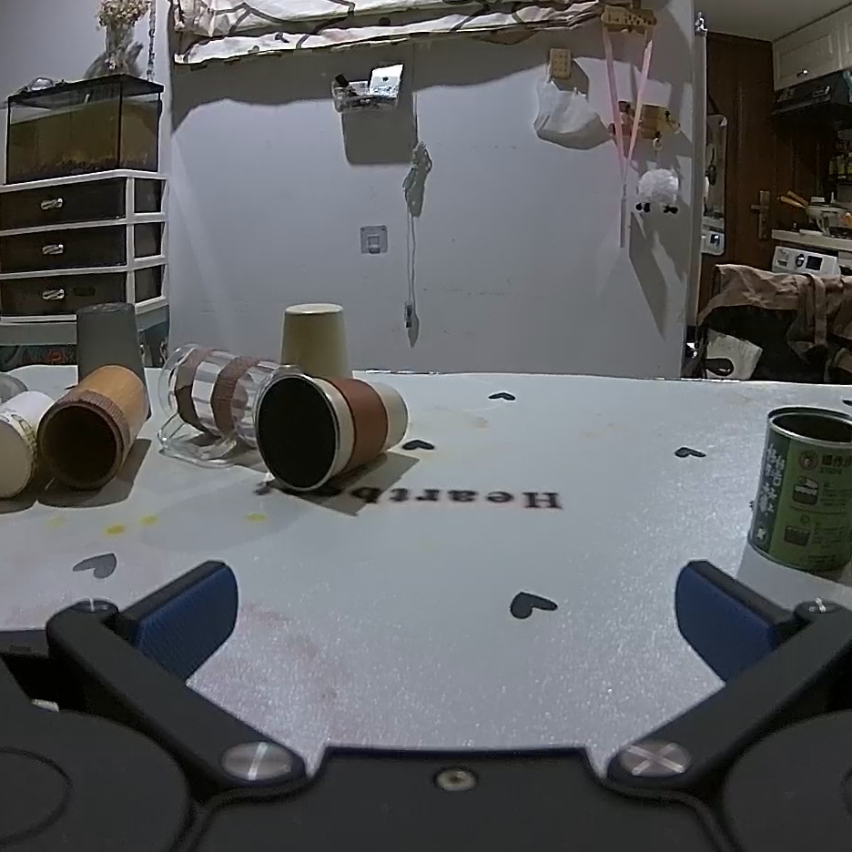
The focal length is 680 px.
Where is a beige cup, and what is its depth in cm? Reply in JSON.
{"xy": [318, 430], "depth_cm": 46.9}
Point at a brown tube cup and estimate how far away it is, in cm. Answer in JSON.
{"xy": [85, 434], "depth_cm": 47.2}
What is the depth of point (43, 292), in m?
1.159
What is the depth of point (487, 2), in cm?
116.7
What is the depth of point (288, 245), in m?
1.351
